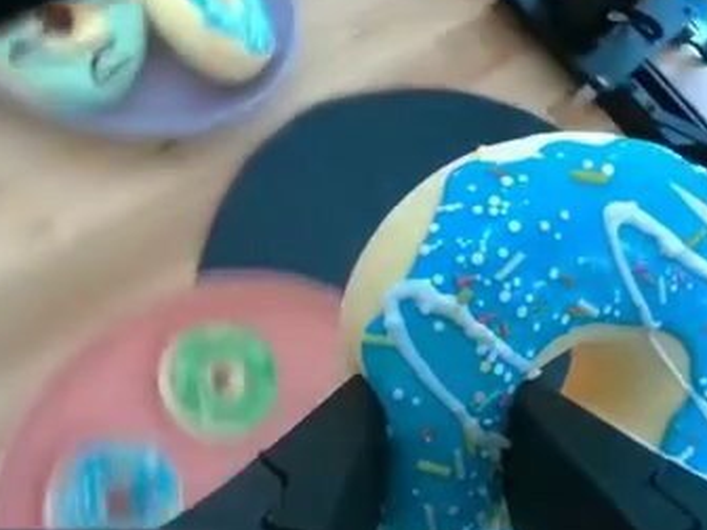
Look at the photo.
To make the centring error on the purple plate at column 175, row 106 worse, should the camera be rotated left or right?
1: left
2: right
2

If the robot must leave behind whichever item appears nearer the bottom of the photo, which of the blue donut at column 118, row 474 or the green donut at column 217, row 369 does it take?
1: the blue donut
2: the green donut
2

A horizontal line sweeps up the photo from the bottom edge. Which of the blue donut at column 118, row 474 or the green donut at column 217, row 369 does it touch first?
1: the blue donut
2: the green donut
1

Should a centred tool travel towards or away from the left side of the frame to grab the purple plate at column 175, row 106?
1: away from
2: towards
2

